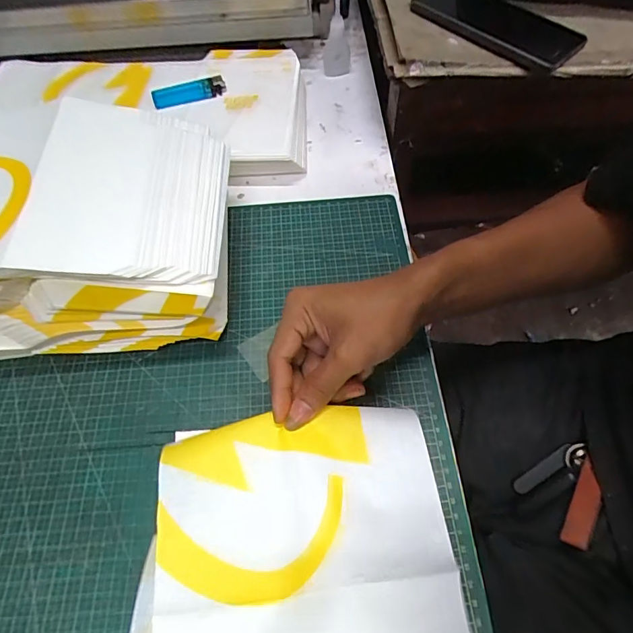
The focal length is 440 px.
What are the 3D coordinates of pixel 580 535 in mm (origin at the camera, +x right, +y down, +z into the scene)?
(221, 184, 366)

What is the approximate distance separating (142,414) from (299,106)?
0.387 metres

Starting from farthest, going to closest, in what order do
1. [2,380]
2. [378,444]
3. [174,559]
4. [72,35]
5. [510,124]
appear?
[72,35]
[510,124]
[2,380]
[378,444]
[174,559]

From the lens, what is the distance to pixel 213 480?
0.281 meters

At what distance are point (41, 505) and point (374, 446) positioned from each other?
0.245 m

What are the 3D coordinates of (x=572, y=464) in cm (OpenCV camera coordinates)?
(23.9, 13.9, 40.8)

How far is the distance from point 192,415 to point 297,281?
0.151m

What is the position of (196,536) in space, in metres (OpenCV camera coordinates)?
(-0.072, 0.133, 0.264)

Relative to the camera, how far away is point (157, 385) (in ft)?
1.182

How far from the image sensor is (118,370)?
36.9cm

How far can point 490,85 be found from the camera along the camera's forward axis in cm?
43.9

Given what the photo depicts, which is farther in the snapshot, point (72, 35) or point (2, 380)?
point (72, 35)

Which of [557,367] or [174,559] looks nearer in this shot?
[174,559]

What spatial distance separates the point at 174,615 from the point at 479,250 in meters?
0.301

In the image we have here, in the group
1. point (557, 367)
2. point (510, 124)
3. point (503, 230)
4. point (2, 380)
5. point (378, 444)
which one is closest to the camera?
point (378, 444)

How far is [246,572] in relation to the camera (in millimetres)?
254

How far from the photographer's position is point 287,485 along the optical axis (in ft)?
0.928

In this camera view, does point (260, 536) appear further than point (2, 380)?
No

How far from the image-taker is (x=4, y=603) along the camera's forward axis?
0.290m

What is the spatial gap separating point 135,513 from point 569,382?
0.395 m

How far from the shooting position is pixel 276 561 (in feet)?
0.851

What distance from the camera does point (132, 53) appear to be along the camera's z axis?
606 millimetres
